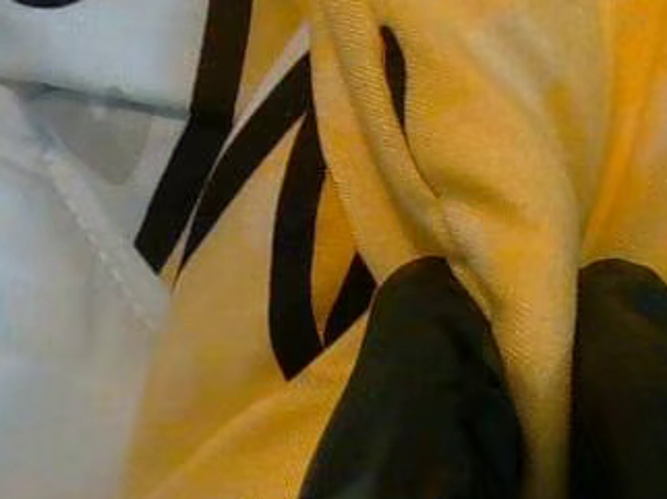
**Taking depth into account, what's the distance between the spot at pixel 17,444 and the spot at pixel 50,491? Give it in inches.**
0.4

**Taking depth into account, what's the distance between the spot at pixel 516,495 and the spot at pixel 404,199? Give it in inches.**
1.3

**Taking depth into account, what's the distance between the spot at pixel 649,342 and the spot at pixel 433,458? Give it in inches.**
0.9

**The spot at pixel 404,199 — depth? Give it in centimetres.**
9.0

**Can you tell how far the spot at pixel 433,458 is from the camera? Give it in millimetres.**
63

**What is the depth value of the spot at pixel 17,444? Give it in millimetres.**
146

